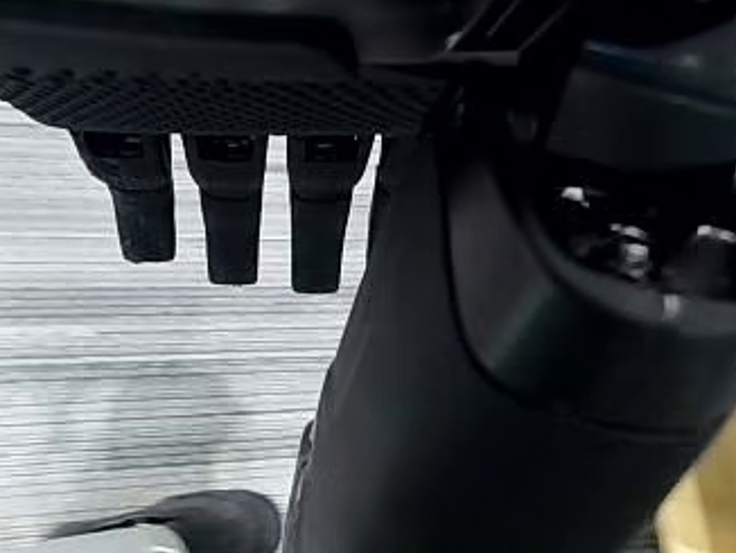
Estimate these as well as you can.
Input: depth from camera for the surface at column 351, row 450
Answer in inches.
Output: 2.9 inches
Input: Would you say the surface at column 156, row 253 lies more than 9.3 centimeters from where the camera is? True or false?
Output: True
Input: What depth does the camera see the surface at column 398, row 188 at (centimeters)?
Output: 6.5 centimeters
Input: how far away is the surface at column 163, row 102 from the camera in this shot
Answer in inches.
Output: 2.9 inches
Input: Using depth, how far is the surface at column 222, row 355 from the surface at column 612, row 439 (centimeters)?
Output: 48.9 centimeters
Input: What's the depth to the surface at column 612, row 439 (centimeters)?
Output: 5.8 centimeters
